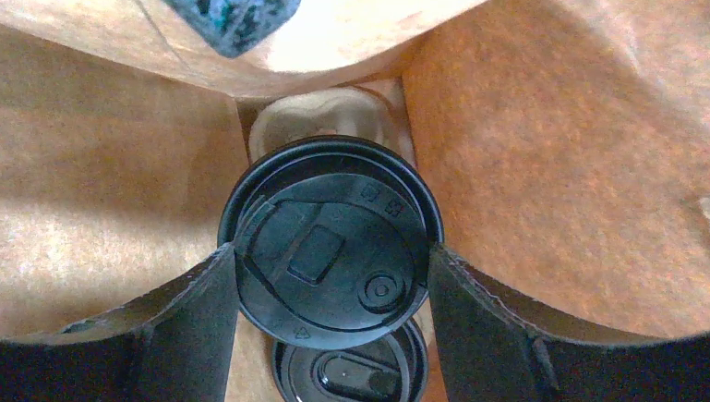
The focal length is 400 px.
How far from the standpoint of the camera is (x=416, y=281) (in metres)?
0.149

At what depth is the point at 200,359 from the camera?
9.7 cm

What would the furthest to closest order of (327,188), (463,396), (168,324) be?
1. (327,188)
2. (463,396)
3. (168,324)

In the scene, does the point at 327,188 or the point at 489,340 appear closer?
the point at 489,340

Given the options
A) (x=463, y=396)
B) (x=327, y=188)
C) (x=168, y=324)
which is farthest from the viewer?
(x=327, y=188)

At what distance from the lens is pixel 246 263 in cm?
13.9

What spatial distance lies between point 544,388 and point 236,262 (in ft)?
0.324

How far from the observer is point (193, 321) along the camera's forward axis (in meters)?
0.092

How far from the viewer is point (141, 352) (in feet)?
0.223

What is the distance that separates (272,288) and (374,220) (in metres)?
0.044

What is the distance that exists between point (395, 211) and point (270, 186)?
0.046 metres

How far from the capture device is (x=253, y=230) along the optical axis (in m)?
0.138

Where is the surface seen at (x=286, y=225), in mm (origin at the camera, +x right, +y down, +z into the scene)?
(-24, 8, 140)

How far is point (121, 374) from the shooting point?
0.062m

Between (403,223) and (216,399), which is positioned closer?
(216,399)

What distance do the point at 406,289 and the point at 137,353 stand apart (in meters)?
0.100

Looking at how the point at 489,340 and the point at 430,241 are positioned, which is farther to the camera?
the point at 430,241

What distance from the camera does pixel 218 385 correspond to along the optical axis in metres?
0.110

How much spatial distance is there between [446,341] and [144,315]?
0.278ft

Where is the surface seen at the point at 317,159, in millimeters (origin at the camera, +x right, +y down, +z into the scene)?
(-14, -15, 149)

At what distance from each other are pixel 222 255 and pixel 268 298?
0.029 m

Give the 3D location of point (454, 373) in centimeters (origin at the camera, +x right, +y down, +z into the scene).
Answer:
(2.8, 4.9, 11.3)

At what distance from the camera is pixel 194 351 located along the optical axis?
0.303 ft
